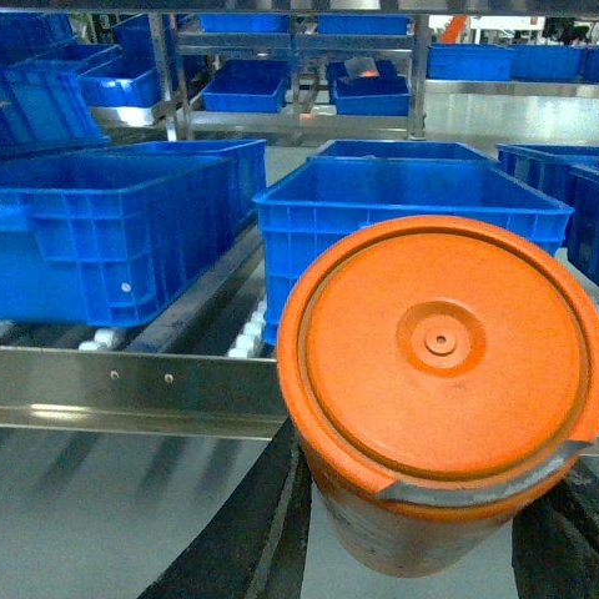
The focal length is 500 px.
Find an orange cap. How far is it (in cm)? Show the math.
Position in the image: (443, 352)
Opposite edges: (432, 216), (455, 489)
Size in pixels = sqrt((455 - 432)^2 + (489 - 216)^2) = 274 px
Actual size: about 3.7 cm
Distance from the camera = focal length * actual size / size in pixels = 500 * 3.7 / 274 = 6.8 cm
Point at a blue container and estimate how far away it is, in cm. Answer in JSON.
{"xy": [288, 209], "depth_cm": 49.9}
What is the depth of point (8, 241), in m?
0.552
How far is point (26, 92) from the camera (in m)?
1.085
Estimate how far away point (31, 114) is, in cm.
108.5
